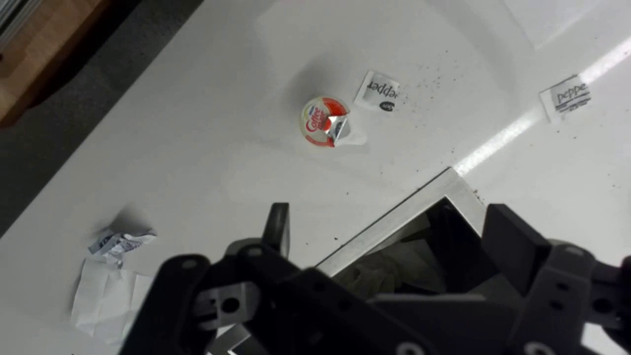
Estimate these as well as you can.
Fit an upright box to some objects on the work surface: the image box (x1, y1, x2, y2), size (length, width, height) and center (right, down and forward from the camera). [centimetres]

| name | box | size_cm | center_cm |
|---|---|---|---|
| crumpled wrapper | [88, 229, 156, 268] | [4.7, 3.1, 1.7] | [-16.4, 5.4, 31.0] |

